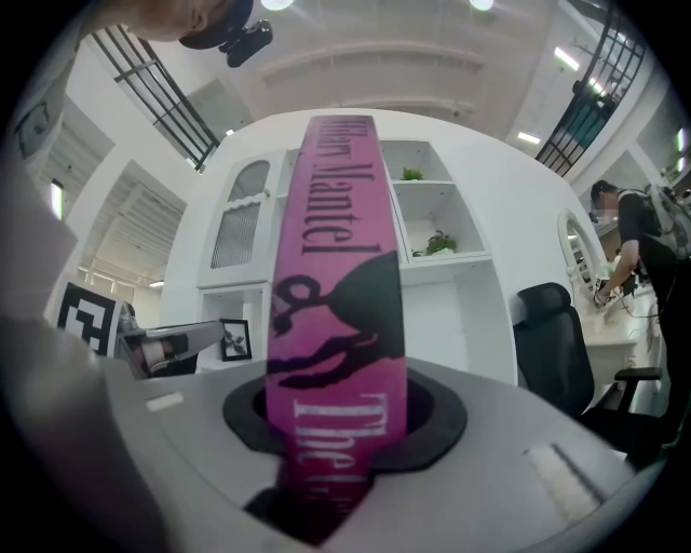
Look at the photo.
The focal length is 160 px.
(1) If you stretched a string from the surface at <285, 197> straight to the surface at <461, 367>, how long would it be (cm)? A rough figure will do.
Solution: Looks like 95 centimetres.
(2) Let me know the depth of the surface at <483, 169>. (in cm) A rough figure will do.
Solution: It's about 81 centimetres away.
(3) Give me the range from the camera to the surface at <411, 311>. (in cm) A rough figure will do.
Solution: I'd estimate 62 centimetres.
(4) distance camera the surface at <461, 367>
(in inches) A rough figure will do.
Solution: Estimated at 21 inches.
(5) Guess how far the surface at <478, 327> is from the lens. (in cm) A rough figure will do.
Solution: Approximately 48 centimetres.
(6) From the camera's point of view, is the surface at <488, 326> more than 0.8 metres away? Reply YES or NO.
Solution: NO
